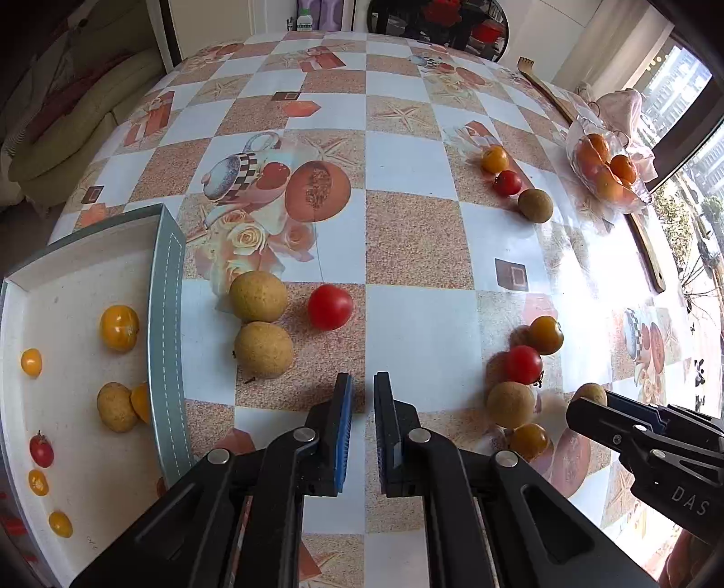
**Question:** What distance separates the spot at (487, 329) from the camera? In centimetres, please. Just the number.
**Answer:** 14.6

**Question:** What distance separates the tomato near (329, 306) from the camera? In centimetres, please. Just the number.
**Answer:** 12.3

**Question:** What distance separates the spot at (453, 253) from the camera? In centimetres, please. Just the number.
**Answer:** 15.9

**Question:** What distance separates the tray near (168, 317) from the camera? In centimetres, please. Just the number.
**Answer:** 11.2

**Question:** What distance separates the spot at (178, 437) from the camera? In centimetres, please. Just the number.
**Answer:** 9.7

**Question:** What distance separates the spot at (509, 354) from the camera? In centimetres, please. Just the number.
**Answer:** 13.5

